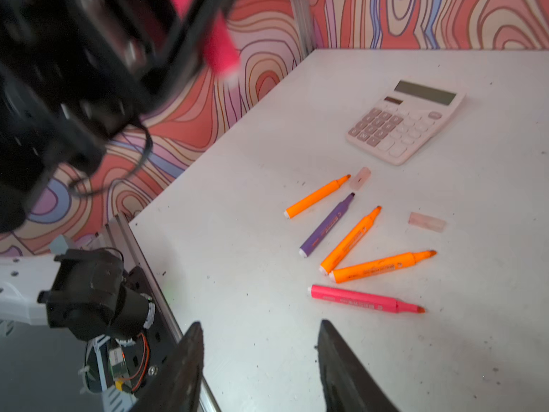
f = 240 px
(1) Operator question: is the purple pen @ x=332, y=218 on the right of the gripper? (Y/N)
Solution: Y.
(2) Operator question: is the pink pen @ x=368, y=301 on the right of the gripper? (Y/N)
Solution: Y.
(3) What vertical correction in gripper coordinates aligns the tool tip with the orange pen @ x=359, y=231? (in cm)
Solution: In the tool frame, the vertical correction needed to align with the orange pen @ x=359, y=231 is 9.6 cm down.
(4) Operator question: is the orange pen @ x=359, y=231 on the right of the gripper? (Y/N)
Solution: Y.
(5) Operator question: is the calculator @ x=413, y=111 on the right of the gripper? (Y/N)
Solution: Y.
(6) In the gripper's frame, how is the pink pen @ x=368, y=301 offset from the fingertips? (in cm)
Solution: In gripper coordinates, the offset from the fingertips to the pink pen @ x=368, y=301 is 13.0 cm right, 13.3 cm down and 12.9 cm forward.
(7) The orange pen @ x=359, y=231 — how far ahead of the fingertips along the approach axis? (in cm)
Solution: The orange pen @ x=359, y=231: 20.5 cm.
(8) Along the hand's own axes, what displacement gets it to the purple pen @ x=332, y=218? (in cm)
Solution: It's 11.6 cm right, 9.6 cm down and 23.7 cm forward.
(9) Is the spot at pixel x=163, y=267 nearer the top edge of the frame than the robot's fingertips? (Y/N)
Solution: Y.
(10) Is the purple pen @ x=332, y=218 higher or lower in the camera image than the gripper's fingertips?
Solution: In the camera image, the purple pen @ x=332, y=218 appears higher than the gripper's fingertips.
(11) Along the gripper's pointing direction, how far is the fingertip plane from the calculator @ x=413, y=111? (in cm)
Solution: Something like 34.7 cm.
